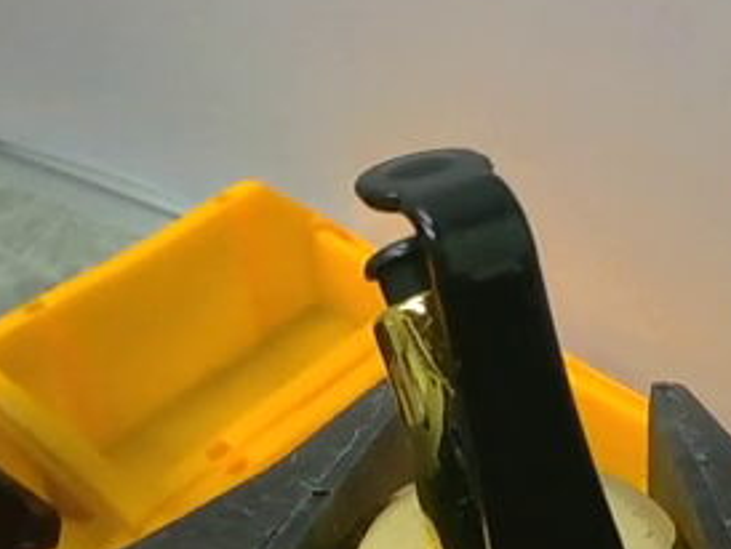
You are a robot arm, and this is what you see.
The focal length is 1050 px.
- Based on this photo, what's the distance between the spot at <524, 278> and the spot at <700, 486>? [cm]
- 3 centimetres.
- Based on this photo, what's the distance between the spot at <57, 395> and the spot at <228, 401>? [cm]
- 7 centimetres.
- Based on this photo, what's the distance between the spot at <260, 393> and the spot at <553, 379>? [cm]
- 41 centimetres.
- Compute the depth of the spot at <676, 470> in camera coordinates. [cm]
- 10 centimetres.
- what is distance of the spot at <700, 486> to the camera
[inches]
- 4 inches.
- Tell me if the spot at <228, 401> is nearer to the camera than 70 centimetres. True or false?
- True.
